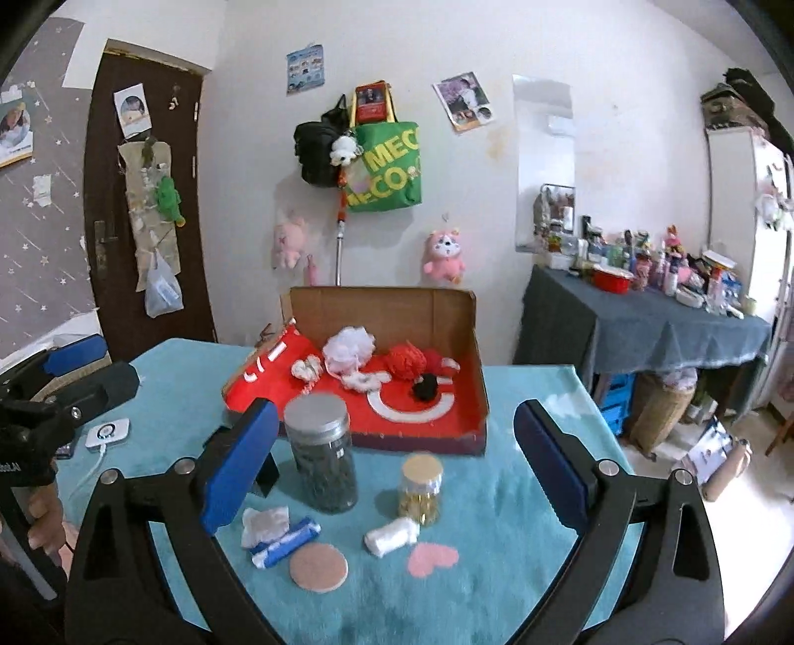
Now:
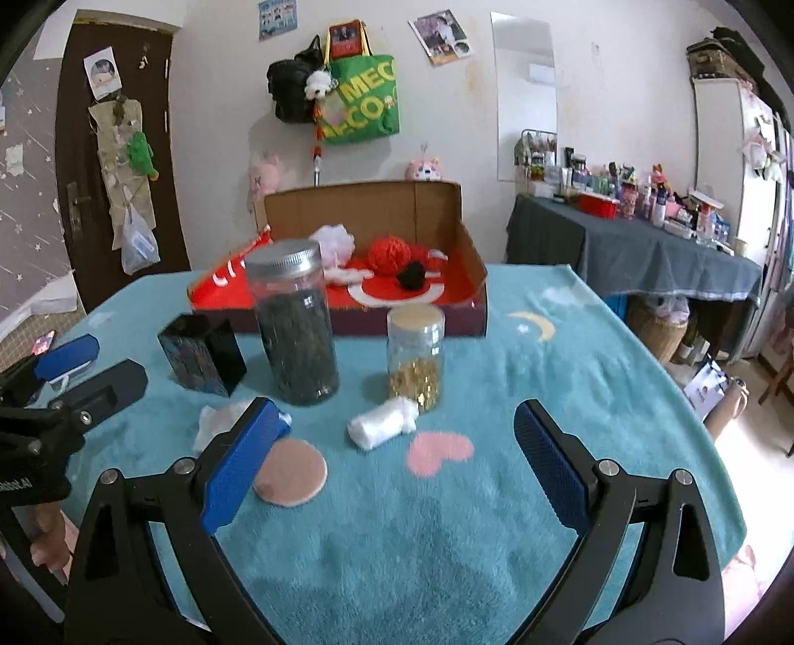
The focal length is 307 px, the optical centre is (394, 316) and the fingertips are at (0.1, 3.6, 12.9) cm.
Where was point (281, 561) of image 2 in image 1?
[312, 628]
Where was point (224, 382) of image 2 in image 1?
[259, 484]
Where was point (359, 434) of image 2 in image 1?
[373, 546]
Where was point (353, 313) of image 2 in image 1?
[371, 437]
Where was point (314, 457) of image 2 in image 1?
[338, 559]
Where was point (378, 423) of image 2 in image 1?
[388, 539]
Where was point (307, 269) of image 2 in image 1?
[338, 434]
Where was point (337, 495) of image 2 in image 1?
[354, 586]
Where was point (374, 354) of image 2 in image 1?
[387, 469]
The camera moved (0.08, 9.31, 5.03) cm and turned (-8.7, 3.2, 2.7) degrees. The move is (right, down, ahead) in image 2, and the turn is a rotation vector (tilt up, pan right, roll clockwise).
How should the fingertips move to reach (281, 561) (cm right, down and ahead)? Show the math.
In image 1: (312, 628)
Lens distortion: too large to triangulate
Depth by eye ≈ 12.4 cm
Right of the camera ≈ -6.5 cm
Down from the camera ≈ 14.0 cm
From the fingertips = (right, down, depth) − fingertips = (-6.5, 14.0, 12.4) − (0.1, 3.6, 12.9) = (-6.6, 10.4, -0.5) cm
Would the fingertips close on that exact spot? no
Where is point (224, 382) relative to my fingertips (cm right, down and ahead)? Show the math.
In image 1: (259, 484)
Lens distortion: too large to triangulate
Depth by eye ≈ 24.1 cm
Right of the camera ≈ -15.3 cm
Down from the camera ≈ 5.9 cm
From the fingertips = (right, down, depth) − fingertips = (-15.3, 5.9, 24.1) − (0.1, 3.6, 12.9) = (-15.4, 2.3, 11.2) cm
Would the fingertips close on that exact spot? no
